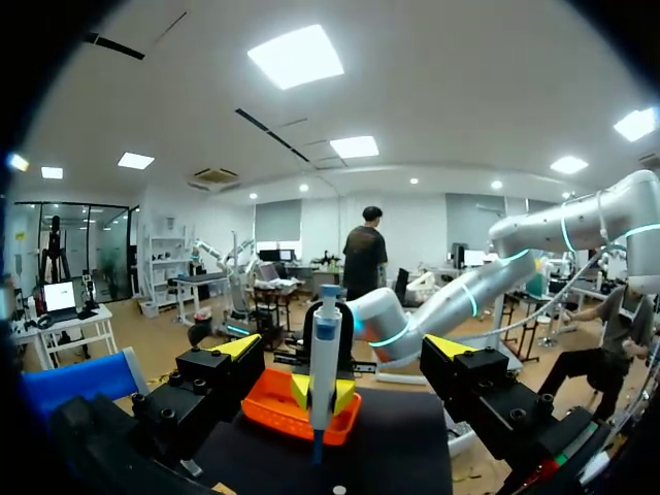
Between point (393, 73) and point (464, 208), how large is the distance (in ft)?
13.903

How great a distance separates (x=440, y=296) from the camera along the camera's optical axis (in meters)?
0.437

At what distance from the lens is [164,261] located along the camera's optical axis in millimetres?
3278

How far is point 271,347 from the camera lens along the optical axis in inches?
91.46

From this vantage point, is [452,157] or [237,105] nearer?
[237,105]

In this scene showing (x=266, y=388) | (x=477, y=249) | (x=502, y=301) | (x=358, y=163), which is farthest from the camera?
(x=477, y=249)

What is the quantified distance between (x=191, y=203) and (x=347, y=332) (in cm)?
536.8

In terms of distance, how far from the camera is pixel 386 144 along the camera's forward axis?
2.784 metres

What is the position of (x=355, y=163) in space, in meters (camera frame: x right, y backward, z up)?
(0.251, -3.512, 1.630)

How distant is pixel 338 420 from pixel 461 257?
15.972 ft

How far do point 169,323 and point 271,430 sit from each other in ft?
11.548

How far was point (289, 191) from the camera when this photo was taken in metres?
4.889

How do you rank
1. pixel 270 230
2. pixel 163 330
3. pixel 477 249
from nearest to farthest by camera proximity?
pixel 163 330
pixel 477 249
pixel 270 230

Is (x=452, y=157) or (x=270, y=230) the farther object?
(x=270, y=230)

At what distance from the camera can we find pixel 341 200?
539.4 centimetres

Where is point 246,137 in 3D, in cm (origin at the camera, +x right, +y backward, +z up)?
(-120.4, -232.1, 155.3)

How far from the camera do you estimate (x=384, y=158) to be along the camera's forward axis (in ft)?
10.732

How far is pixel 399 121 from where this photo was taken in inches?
83.50

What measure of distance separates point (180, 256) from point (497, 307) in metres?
5.573

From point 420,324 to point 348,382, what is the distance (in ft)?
0.895

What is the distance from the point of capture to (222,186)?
13.586 ft

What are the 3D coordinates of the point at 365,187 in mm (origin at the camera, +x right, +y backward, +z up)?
(554, -4677, 1583)

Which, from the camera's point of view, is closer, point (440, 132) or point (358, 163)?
point (440, 132)
